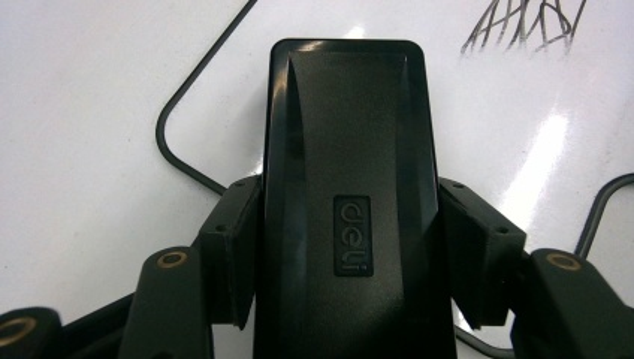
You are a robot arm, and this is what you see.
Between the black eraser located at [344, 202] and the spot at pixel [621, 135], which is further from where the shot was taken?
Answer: spot at pixel [621, 135]
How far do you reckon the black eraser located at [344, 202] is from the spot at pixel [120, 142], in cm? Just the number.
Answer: 10.7
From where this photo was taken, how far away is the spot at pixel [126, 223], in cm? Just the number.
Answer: 12.3
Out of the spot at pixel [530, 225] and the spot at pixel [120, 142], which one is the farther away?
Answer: spot at pixel [120, 142]
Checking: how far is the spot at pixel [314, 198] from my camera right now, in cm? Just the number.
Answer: 7.8
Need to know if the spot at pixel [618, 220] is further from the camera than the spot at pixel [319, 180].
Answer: Yes.
